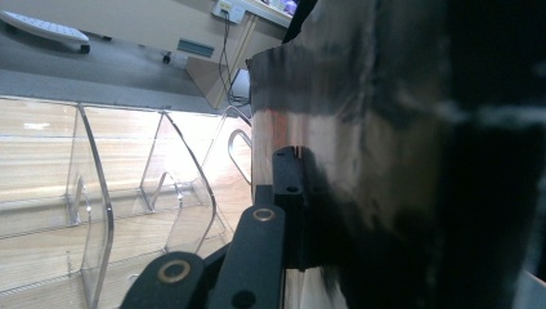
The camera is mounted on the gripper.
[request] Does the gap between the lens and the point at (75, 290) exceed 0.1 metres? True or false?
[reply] True
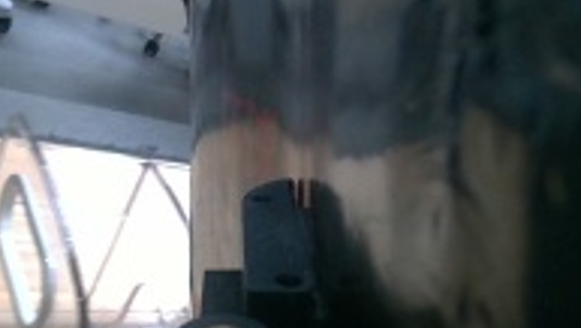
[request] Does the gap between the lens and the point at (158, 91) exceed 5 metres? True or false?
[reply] False
